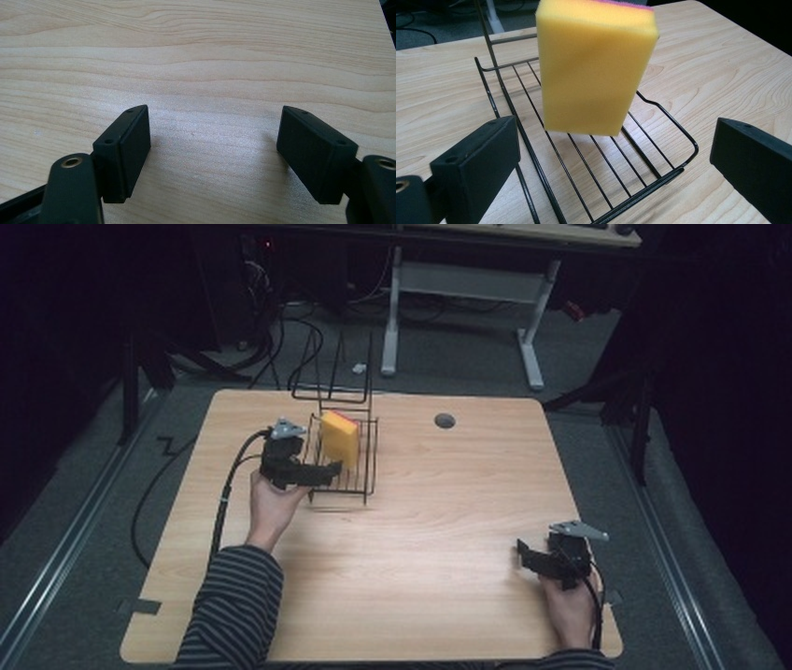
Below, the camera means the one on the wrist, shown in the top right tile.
Prompt: Compute the depth of the surface at (675, 86) in camera coordinates. Measure in cm.
Response: 30 cm

Prompt: what depth is the yellow sponge near (594, 67) at
Measure in cm.
Response: 13 cm

Prompt: Estimate depth: the surface at (447, 139). Measure in cm.
Response: 20 cm

Prompt: Range to the surface at (562, 98)? Measure in cm.
Response: 15 cm

Prompt: More than 30 cm between the camera and the surface at (451, 118)? True or false?
Response: false

